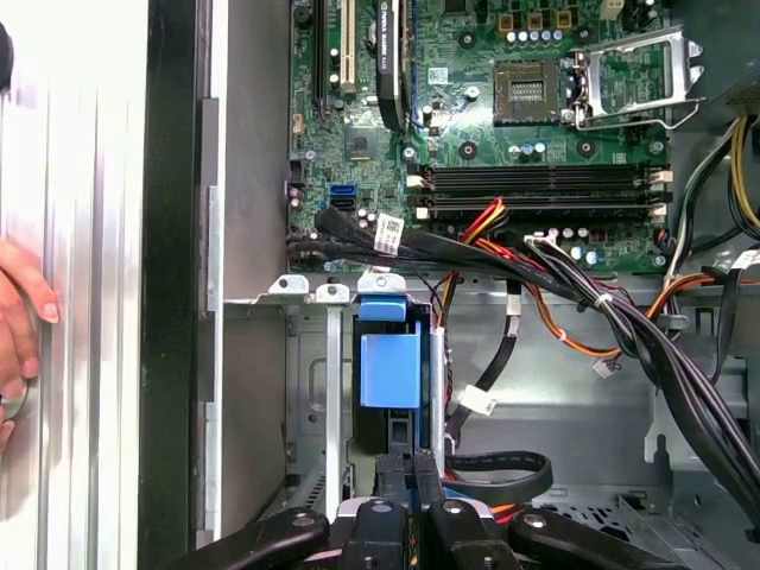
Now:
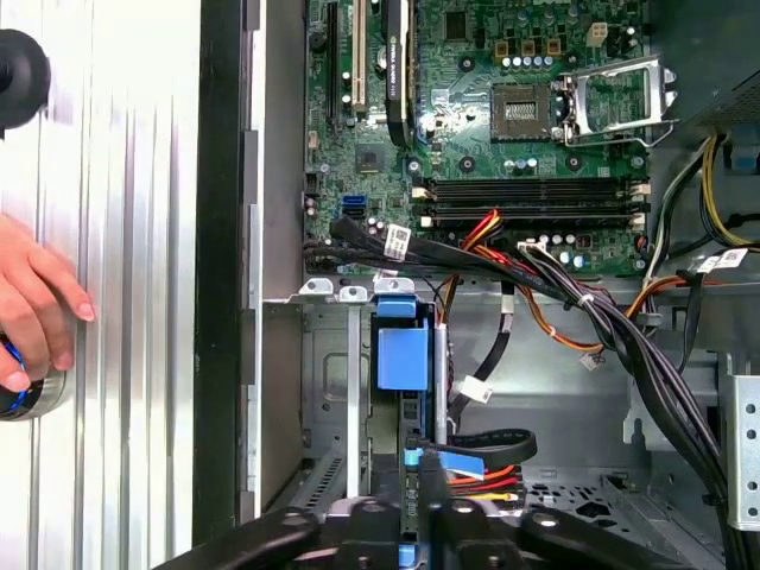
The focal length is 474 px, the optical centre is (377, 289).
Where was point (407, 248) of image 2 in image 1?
[400, 242]
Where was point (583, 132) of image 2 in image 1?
[596, 114]
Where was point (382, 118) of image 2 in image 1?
[374, 99]
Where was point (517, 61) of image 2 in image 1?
[523, 35]
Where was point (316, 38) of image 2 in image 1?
[301, 12]
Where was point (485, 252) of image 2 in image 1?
[488, 246]
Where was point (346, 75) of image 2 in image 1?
[334, 52]
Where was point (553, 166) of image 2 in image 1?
[563, 152]
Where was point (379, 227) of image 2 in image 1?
[370, 219]
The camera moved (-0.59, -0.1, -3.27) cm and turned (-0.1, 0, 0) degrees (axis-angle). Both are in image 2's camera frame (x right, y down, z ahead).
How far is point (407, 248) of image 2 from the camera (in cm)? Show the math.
Match in image 1: (400, 242)
Lens distortion: small
With the camera's turn undone = (400, 242) rotated by (0.1, 0, 0) degrees = (400, 241)
Shift in x = 400 - 407 = -7 px, too small to triangulate
Estimated depth ≈ 27.1 cm
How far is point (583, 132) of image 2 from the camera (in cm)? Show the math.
Match in image 1: (596, 114)
Lens distortion: small
With the camera's turn undone = (596, 114) rotated by (0.1, 0, 0) degrees = (596, 113)
Shift in y = 113 - 132 = -19 px
Pixels from centre = 113 - 289 = -176 px
Depth = (focal length * move down - pixels from centre * move ahead) / shift = (474 * (-0.1) - (-176) * (-3.27)) / (-19) = (-47.4 - 575.52) / (-19) = -622.92 / (-19) = 32.8 cm
